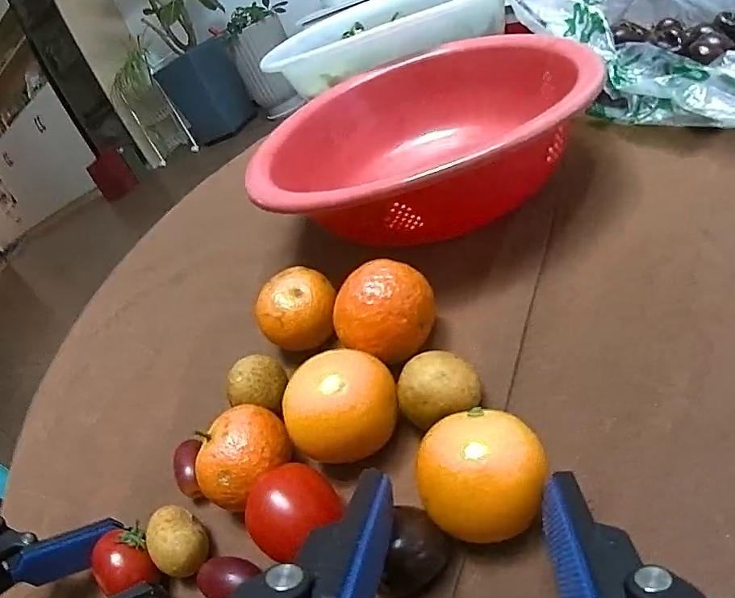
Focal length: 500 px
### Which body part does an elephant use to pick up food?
Its trunk.

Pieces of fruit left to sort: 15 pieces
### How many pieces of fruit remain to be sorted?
There are 15 pieces of fruit left to sort.

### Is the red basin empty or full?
The red basin appears to be empty.

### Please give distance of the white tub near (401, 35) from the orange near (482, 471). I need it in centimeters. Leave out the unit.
30.0

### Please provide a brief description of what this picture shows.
A gripper is positioned near assorted round produce on a brown table, with basins, a plastic bag and potted plants farther back.

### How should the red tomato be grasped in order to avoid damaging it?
Gently, with light, even pressure.

